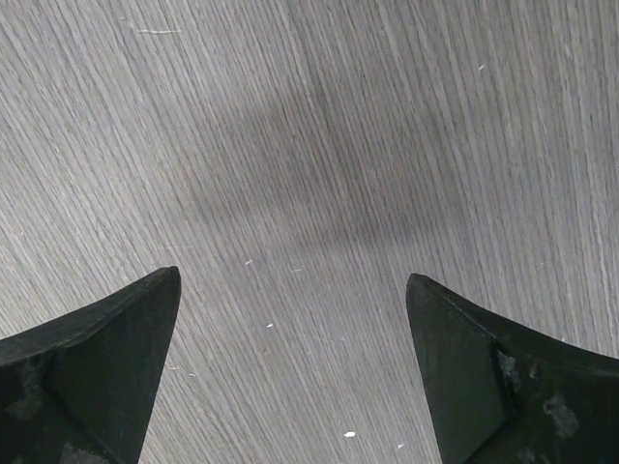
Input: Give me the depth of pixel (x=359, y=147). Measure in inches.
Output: Roughly 7.0 inches.
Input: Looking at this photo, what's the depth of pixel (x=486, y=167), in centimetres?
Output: Depth: 18.3 centimetres.
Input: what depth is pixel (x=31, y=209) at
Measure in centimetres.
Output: About 18.1 centimetres from the camera.
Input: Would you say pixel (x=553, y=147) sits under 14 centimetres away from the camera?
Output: no
